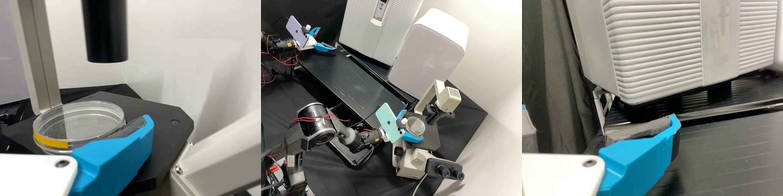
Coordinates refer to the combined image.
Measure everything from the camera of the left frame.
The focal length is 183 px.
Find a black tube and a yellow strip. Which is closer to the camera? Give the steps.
Black tube: at (106, 33), depth ≈ 18.4 cm
Yellow strip: at (51, 141), depth ≈ 16.3 cm
Comparison: 16.3 < 18.4
Closer to the camera: yellow strip
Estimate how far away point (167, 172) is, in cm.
16.2
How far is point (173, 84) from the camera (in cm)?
56.9
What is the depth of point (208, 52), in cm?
40.0
